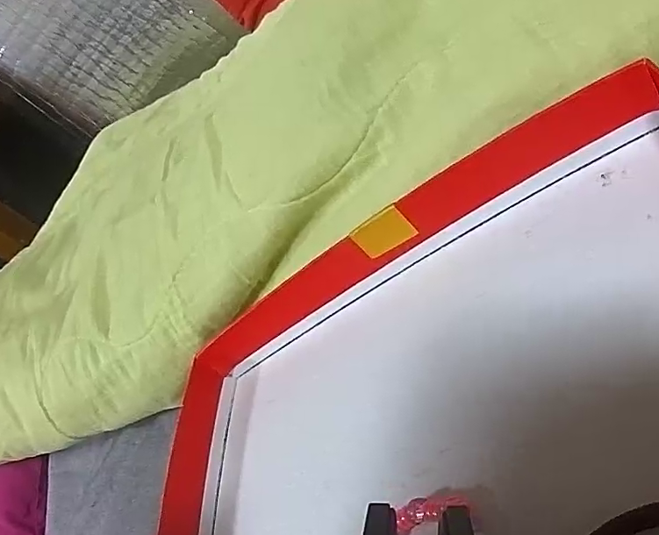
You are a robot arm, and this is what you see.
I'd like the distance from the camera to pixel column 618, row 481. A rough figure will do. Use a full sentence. The camera sees pixel column 618, row 481 at a depth of 11cm.
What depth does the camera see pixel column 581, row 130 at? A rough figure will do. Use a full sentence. The camera sees pixel column 581, row 130 at a depth of 17cm.
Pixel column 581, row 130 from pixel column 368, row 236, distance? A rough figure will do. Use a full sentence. The distance of pixel column 581, row 130 from pixel column 368, row 236 is about 9cm.
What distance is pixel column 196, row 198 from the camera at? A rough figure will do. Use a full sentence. The distance between the lens and pixel column 196, row 198 is 30cm.
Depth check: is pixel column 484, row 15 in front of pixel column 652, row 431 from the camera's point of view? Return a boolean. false
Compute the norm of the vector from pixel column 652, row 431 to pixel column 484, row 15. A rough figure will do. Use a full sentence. The actual distance between pixel column 652, row 431 and pixel column 484, row 15 is close to 19cm.
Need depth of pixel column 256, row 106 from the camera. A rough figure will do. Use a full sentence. The distance from the camera to pixel column 256, row 106 comes out to 28cm.
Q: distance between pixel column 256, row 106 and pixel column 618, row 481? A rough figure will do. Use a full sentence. In the real scene, pixel column 256, row 106 and pixel column 618, row 481 are separated by 25cm, point to point.
